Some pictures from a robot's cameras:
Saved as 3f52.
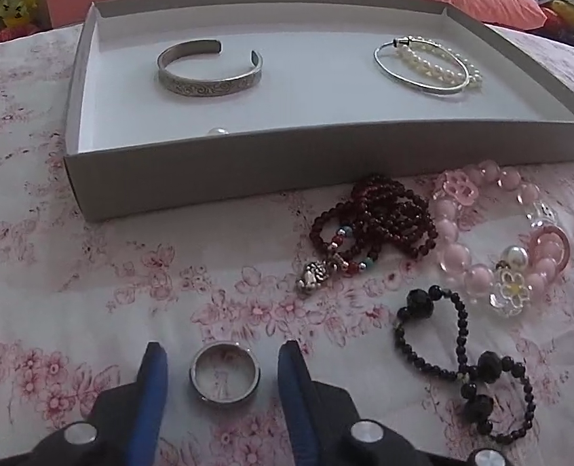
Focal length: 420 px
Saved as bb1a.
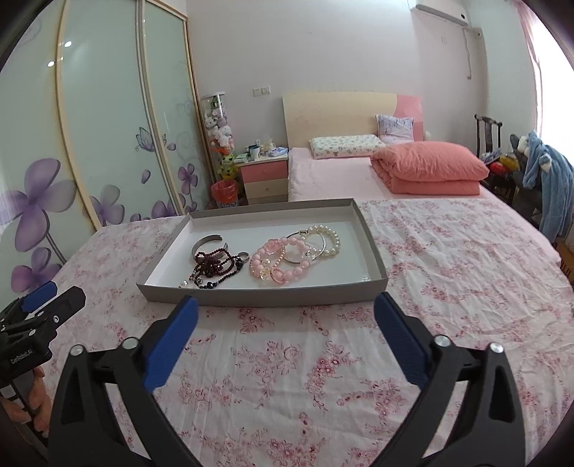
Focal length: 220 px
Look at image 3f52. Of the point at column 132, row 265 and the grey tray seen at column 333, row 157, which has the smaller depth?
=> the point at column 132, row 265
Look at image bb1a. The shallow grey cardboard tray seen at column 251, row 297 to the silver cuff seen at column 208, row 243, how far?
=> 18.0 centimetres
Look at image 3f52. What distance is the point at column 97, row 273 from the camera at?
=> 14.1 centimetres
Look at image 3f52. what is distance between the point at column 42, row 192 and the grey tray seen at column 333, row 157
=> 13.0 centimetres
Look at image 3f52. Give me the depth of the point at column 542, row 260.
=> 16.1 centimetres
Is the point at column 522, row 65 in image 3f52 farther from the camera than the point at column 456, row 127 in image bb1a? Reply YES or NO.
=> NO
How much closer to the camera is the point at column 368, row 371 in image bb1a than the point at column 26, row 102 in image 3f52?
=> 5.1 centimetres
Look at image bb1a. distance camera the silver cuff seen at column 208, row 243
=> 37.6 centimetres
